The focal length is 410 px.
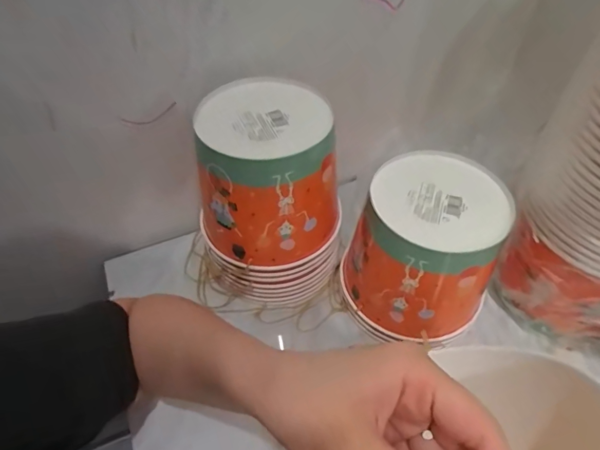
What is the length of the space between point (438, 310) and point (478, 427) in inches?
8.71

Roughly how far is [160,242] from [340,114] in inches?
11.66

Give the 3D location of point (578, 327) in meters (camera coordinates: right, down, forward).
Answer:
(0.281, 0.103, 0.409)

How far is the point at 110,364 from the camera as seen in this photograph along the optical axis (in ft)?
1.179

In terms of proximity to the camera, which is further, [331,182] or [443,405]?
[331,182]

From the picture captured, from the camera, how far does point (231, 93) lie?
0.407m

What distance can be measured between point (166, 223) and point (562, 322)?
1.576 ft

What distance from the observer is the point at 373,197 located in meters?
0.376

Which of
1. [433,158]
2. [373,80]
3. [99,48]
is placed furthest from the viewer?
[373,80]

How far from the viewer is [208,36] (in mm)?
404

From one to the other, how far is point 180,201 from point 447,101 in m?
0.390

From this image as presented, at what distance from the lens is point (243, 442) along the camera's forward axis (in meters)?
0.386

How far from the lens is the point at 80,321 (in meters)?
0.354

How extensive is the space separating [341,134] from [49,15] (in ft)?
1.180

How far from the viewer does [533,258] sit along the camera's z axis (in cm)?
38.2

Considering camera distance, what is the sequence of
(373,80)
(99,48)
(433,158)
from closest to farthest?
1. (99,48)
2. (433,158)
3. (373,80)

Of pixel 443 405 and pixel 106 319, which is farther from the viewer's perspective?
pixel 106 319

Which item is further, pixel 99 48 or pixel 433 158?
pixel 433 158

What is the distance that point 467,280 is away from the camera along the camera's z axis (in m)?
0.361

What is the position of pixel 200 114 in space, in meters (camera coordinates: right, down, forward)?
(-0.095, -0.105, 0.388)

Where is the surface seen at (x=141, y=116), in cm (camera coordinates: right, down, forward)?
(-16.8, -11.5, 43.0)

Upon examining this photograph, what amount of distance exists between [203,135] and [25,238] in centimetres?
30.6

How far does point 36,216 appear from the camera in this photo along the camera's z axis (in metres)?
0.478
